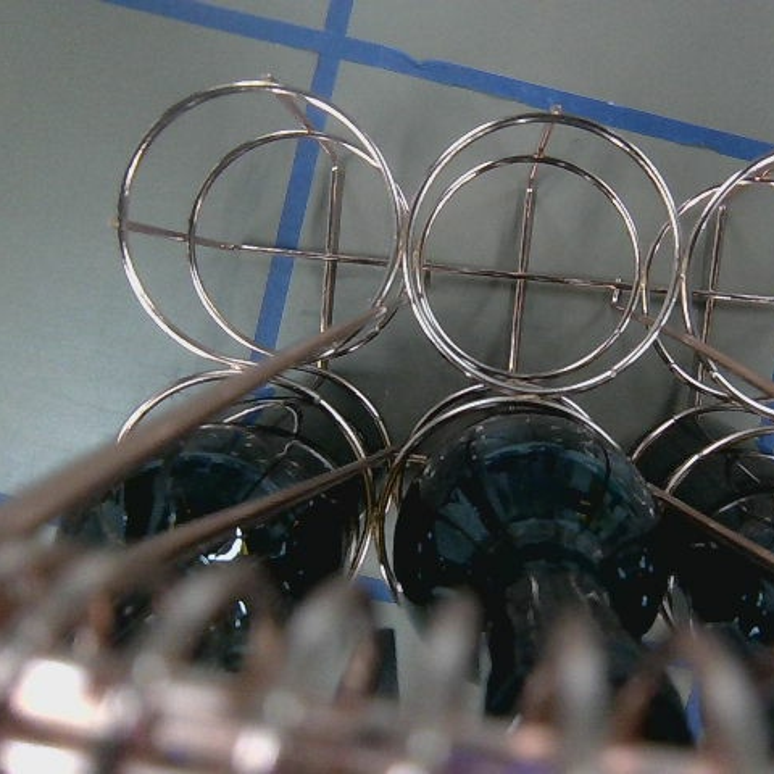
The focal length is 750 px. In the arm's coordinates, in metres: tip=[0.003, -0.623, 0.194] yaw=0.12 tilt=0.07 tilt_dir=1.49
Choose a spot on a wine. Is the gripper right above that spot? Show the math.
Wine: pixel (528, 515)
Spot straight below the gripper: (511, 503)
Offset right in the picture ≈ -0.002 m
Offset up in the picture ≈ 0.030 m
Picture right, in the arm's axes = (cos(yaw), sin(yaw)) = (cos(0.12), sin(0.12)) = (0.993, 0.120)
Picture up, in the arm's axes = (-sin(yaw), cos(yaw)) = (-0.120, 0.993)
Move = offset right · picture right + offset up · picture up = -0.002 · (0.993, 0.120) + 0.030 · (-0.120, 0.993) = (-0.006, 0.030) m
New position = tip + move = (0.003, -0.623) + (-0.006, 0.030) = (-0.003, -0.593) m
Distance to move = √((-0.006)² + 0.030²) = 0.031 m
Lined up (within 0.02 m)? 0.031 ≥ 0.02, so no
